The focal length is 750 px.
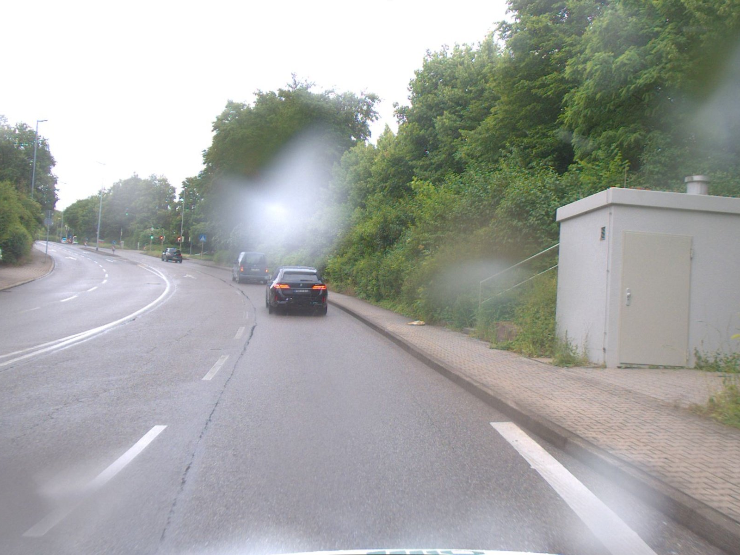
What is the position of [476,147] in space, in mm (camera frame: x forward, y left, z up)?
(34058, -4878, 5660)

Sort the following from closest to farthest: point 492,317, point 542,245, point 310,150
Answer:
1. point 492,317
2. point 542,245
3. point 310,150

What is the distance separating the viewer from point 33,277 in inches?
1592

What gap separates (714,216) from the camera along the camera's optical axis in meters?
12.1

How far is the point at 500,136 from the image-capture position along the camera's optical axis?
3084 centimetres

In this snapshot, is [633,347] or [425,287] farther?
[425,287]

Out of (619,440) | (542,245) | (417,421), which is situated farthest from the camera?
(542,245)

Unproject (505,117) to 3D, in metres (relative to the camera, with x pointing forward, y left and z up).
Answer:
(29.42, -5.35, 6.03)

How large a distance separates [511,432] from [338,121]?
216 feet

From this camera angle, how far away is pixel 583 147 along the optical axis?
21.6 m

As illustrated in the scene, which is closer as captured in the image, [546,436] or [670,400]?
[546,436]

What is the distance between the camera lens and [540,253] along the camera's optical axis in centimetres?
1767

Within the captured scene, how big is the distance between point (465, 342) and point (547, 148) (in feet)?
44.9

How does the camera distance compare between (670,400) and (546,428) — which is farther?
(670,400)

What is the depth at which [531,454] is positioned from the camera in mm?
6380

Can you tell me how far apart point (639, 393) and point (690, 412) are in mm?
1190

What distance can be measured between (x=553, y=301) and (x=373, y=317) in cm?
809

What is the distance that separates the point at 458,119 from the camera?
122ft

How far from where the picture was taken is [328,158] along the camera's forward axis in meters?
74.4

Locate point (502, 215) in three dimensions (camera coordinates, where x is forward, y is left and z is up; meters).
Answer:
(20.20, -3.59, 1.61)

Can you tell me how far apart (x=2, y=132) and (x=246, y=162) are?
74.4 ft

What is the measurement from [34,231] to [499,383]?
161 ft

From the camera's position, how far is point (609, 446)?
603 centimetres
